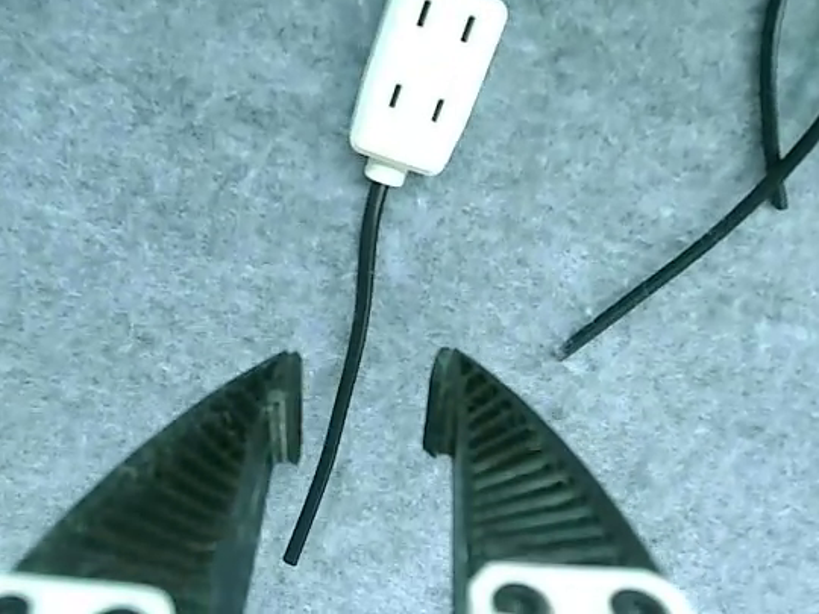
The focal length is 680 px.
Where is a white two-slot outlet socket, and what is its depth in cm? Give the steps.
Location: (440, 34)
Opposite edges: (367, 64), (474, 103)
Size in pixels = sqrt((474 - 367)^2 + (103 - 64)^2) = 114 px
True size: about 3.0 cm
Depth = focal length * true size / size in pixels = 680 * 3.0 / 114 = 17.9 cm
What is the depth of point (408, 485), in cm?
24.2
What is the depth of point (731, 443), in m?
0.237
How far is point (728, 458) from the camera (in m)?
0.239
